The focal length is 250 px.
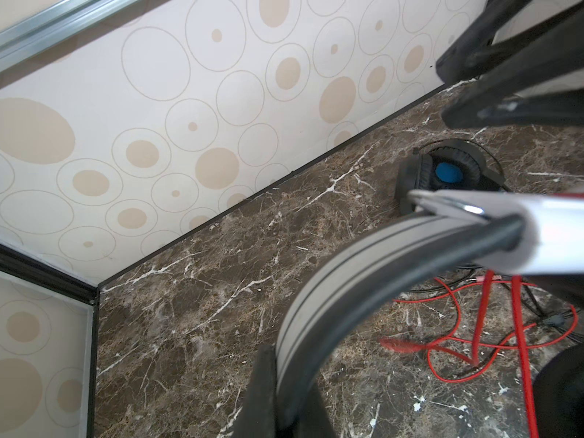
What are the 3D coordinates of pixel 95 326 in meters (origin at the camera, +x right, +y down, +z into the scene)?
(-0.457, 0.231, 0.548)

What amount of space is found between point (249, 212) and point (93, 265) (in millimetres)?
397

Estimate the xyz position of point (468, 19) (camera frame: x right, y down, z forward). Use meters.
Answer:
(0.436, -0.462, 0.629)

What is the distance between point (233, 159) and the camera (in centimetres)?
57.9

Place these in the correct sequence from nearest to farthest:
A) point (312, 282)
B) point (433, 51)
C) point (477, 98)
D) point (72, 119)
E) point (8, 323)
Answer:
point (312, 282)
point (477, 98)
point (72, 119)
point (8, 323)
point (433, 51)

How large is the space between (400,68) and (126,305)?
847mm

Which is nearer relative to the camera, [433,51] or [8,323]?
[8,323]

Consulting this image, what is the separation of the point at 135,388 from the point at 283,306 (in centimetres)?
30.6

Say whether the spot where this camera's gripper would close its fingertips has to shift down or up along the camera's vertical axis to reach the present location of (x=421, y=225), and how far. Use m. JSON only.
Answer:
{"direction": "up", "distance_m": 0.049}

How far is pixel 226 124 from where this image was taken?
20.44 inches

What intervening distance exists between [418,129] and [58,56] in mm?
713

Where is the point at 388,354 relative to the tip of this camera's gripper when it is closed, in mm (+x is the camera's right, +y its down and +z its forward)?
(153, 144, 293)

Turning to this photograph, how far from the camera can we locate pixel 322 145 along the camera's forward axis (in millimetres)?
677

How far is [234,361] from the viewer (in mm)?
428

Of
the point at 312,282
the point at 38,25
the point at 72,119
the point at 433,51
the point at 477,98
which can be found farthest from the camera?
the point at 433,51

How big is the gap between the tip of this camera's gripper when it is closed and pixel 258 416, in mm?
34

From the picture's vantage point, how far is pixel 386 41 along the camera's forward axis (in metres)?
0.569

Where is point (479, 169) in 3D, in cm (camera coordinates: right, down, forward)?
(32.1, -8.1, 43.9)

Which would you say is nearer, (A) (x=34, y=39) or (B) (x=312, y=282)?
(B) (x=312, y=282)

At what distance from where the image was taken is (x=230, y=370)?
42.2 centimetres

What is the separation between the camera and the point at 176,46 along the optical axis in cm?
39.4

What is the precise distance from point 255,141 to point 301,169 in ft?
0.493

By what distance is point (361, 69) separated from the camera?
586 mm

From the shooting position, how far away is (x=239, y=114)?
1.709 ft

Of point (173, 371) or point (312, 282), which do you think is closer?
point (312, 282)

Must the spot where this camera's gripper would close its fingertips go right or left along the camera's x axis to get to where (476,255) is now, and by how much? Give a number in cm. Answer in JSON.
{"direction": "right", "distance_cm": 4.6}

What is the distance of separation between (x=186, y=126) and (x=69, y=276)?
0.444 m
